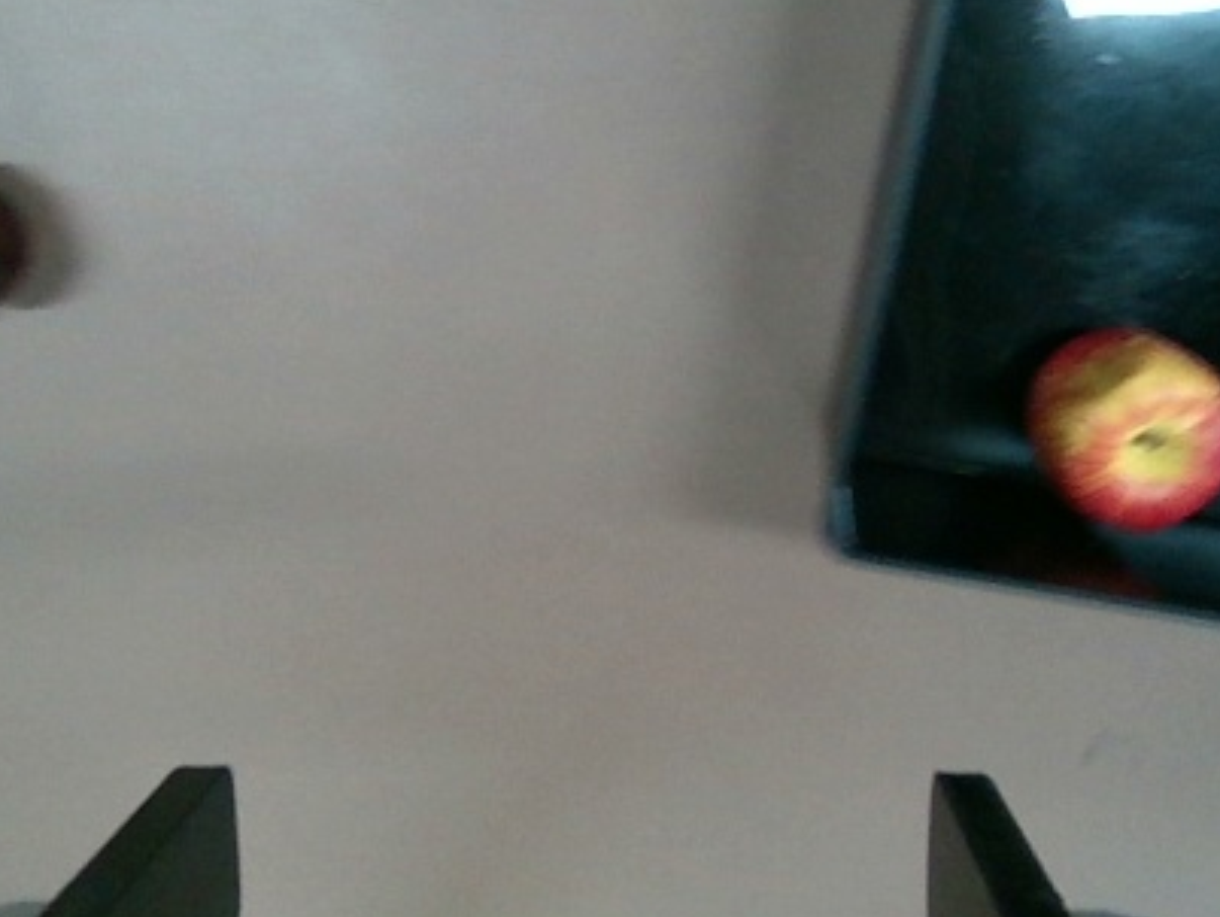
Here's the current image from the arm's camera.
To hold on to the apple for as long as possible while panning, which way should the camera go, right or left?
Right
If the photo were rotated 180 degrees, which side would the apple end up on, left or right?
Left
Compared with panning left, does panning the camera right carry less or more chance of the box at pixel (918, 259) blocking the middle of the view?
More
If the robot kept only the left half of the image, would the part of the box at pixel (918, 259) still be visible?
No
